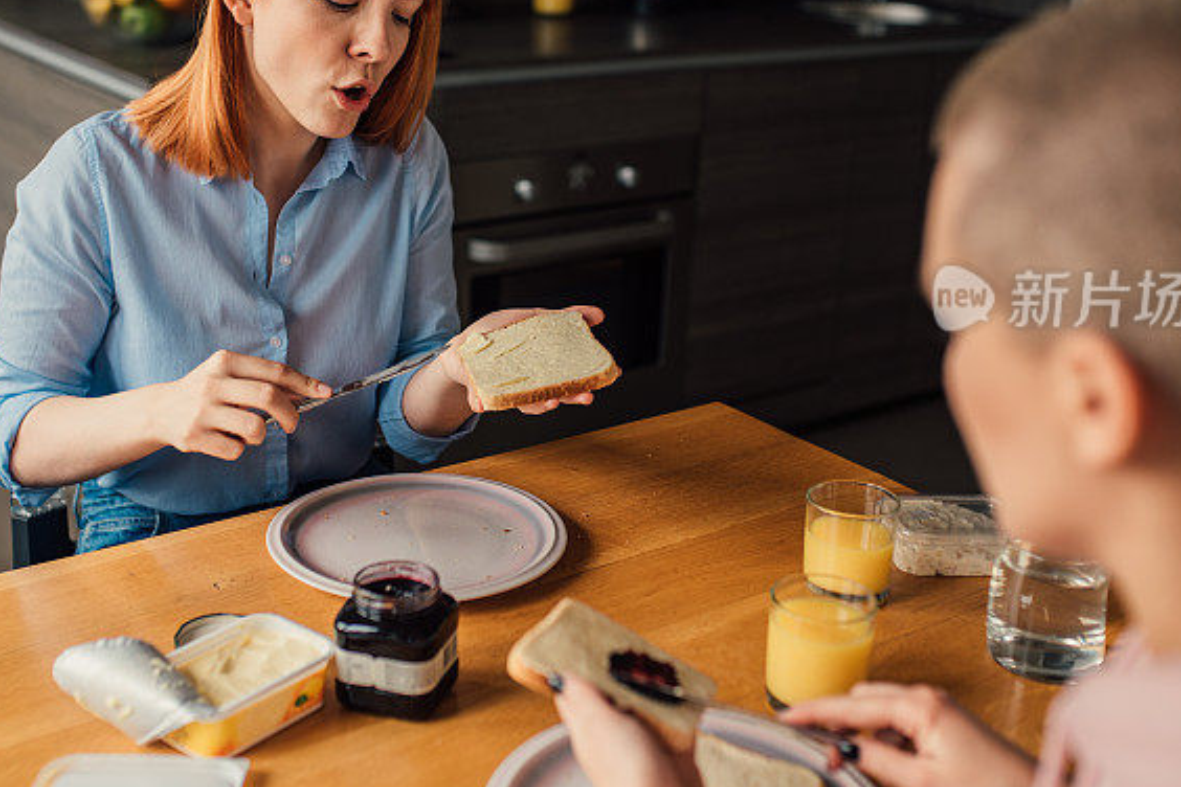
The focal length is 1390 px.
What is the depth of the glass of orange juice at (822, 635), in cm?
104.4
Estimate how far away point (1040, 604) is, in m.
1.132
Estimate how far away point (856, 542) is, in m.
1.226
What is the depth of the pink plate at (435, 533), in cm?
130.0
